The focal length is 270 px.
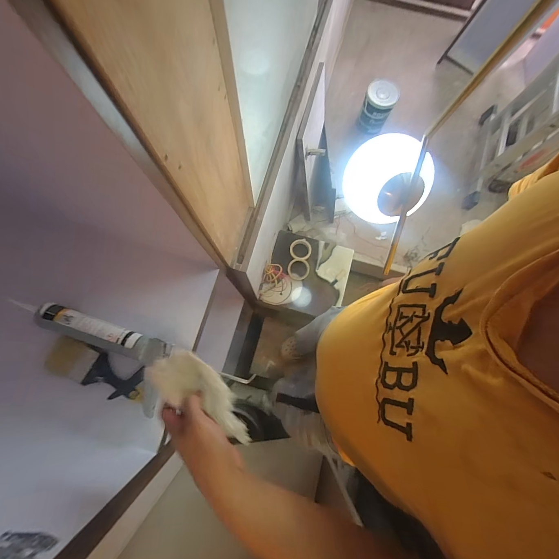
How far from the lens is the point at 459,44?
1715 millimetres

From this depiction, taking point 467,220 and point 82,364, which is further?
point 467,220

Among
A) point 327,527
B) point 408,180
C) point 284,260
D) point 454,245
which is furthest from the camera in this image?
point 284,260

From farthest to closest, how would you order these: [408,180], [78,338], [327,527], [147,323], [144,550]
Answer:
[144,550]
[147,323]
[78,338]
[408,180]
[327,527]

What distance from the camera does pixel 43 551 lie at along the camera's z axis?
0.30 metres

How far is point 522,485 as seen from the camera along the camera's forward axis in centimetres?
14.6

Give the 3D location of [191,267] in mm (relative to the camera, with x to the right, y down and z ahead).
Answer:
(-207, -28, 634)

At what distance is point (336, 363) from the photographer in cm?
38.4

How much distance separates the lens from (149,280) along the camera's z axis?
2.140ft

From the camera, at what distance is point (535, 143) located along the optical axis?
1228 mm

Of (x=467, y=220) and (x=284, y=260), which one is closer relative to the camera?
(x=284, y=260)

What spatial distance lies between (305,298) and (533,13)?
41.30 inches

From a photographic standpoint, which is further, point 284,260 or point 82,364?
point 284,260

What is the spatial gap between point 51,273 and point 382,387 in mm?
683

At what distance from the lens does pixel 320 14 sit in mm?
908

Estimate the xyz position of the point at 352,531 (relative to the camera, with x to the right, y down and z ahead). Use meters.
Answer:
(0.086, 0.295, 0.313)

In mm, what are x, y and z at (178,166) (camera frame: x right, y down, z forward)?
(-115, -128, 304)

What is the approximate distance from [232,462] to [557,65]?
2.03m

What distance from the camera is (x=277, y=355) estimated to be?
141.4 centimetres

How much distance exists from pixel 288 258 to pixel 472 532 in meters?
1.11

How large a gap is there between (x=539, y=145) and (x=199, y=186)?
1.65m

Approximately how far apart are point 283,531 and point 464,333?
0.906ft

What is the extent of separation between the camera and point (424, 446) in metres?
0.20
